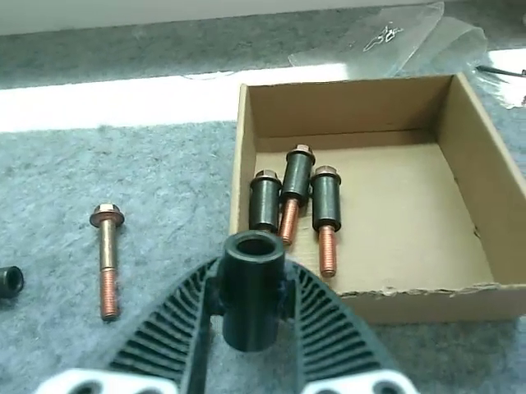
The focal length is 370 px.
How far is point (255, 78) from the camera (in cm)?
35.0
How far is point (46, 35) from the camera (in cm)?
42.1
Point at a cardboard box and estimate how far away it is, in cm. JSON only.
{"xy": [431, 235], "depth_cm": 23.4}
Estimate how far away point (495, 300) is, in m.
0.18
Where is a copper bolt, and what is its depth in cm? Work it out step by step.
Pixel: (107, 217)
Edge pixels: (106, 203), (106, 320)
Size in pixels = 320 - 203 = 117 px
Real size ≈ 7.5 cm
Distance = focal length * real size / size in pixels = 370 * 7.5 / 117 = 23.7 cm
